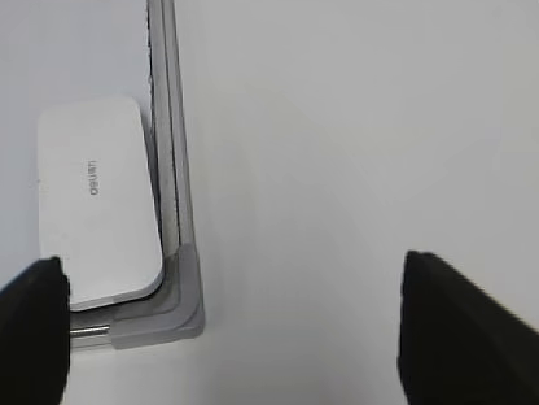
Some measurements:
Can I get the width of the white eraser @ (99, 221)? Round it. Approximately 2 in.
